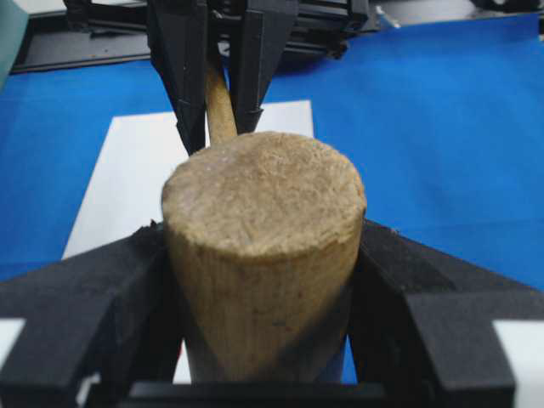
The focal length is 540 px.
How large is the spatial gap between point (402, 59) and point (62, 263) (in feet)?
1.975

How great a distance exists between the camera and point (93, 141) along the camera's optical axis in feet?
1.920

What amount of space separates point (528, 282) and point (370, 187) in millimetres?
154

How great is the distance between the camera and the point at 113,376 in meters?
0.092

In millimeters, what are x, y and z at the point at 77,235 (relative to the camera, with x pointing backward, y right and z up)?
(-478, -164, -30)

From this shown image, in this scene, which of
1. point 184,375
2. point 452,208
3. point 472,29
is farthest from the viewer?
point 472,29

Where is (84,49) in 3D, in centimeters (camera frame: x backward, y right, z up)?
(-75.1, -24.9, 21.2)

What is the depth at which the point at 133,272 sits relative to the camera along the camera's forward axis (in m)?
0.104

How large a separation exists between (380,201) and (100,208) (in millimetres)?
255

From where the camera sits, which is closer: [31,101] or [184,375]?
[184,375]

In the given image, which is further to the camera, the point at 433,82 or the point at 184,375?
the point at 433,82

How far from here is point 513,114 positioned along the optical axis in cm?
54.7

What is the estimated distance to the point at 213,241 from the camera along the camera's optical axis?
0.097m

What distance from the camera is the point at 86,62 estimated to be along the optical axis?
0.718 metres

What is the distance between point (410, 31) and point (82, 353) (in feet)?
2.211

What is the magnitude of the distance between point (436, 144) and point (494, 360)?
1.552ft

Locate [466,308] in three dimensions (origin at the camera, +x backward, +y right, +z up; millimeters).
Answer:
(-89, 34, -18)

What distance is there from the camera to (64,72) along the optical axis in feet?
2.310

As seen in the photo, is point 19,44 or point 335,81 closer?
point 335,81

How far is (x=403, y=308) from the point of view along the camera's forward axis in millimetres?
93

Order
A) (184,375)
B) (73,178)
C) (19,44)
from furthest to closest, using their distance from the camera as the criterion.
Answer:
(19,44), (73,178), (184,375)

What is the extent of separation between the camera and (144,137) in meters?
0.576
